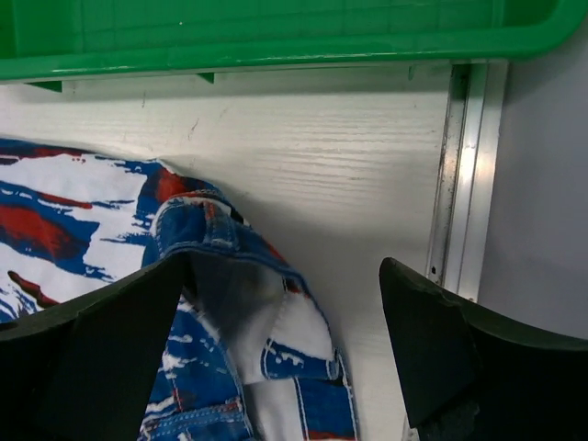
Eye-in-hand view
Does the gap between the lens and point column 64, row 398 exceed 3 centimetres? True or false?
True
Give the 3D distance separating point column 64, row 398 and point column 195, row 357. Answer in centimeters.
My estimate is 17.4 centimetres.
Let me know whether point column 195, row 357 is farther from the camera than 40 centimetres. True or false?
False
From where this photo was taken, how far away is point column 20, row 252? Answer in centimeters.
Roughly 29.9 centimetres.
